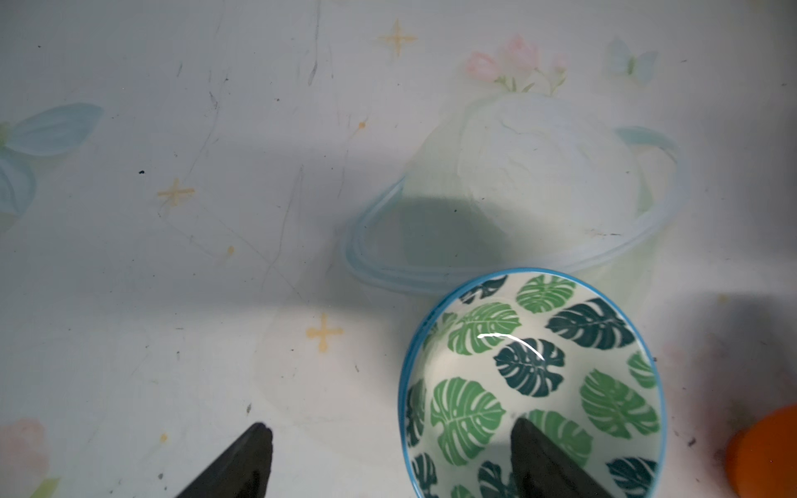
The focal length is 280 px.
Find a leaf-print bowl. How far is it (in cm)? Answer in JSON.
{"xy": [527, 346], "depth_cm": 17.2}
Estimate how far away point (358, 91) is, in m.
0.210
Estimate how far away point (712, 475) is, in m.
0.193
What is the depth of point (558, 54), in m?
0.230
